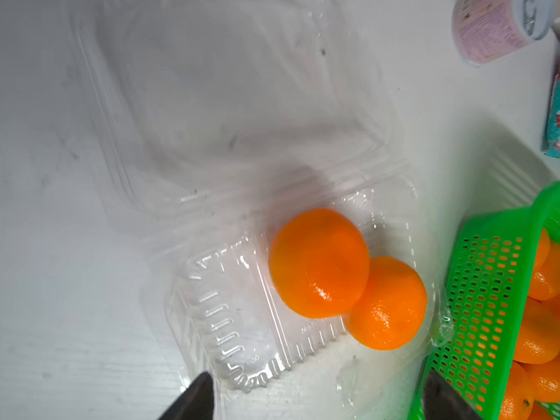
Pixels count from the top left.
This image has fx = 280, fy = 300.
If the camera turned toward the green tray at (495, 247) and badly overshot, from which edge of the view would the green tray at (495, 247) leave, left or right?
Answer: left
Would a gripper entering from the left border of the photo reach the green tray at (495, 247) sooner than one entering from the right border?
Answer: no
